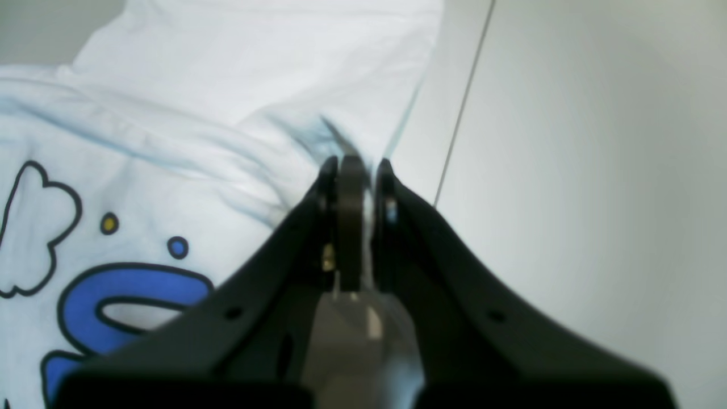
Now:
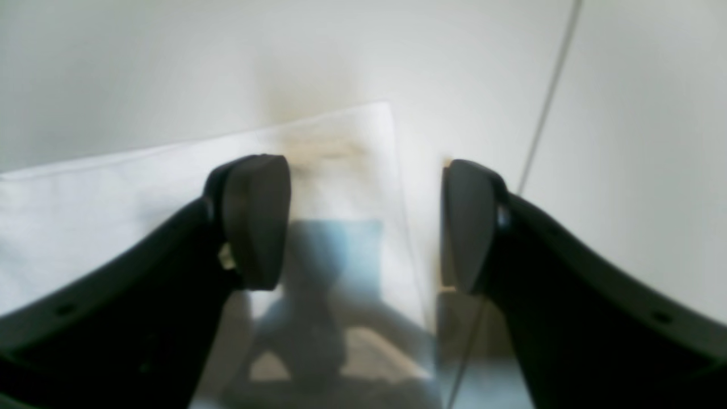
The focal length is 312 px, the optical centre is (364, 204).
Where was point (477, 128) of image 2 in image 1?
[416, 117]
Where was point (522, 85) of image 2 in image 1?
[443, 89]
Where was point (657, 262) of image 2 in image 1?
[553, 203]
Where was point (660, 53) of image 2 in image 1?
[533, 66]
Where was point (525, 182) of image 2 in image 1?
[452, 151]
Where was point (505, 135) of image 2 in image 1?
[435, 121]
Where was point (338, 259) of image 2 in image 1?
hidden
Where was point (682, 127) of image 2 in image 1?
[555, 112]
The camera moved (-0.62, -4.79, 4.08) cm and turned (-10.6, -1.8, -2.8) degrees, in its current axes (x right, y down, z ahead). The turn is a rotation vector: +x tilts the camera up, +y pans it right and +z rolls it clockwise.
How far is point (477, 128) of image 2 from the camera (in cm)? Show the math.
Match in image 1: (416, 117)
Lens distortion: small
Without the rotation = (416, 117) rotated by (10.6, 1.8, 2.8) degrees = (436, 53)
Shift in y = 53 - 128 = -75 px
Pixels from centre = 53 - 204 = -151 px
Depth = (focal length · move down - pixels from centre · move ahead) / shift = (312 · (-4.79) - (-151) · 4.08) / (-75) = (-1494.48 - (-616.08)) / (-75) = -878.4 / (-75) = 11.7 cm
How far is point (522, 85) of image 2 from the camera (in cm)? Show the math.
Match in image 1: (443, 89)
Lens distortion: small
Without the rotation = (443, 89) rotated by (10.6, 1.8, 2.8) degrees = (469, 21)
Shift in y = 21 - 85 = -64 px
Pixels from centre = 21 - 204 = -183 px
Depth = (focal length · move down - pixels from centre · move ahead) / shift = (312 · (-4.79) - (-183) · 4.08) / (-64) = (-1494.48 - (-746.64)) / (-64) = -747.84 / (-64) = 11.7 cm
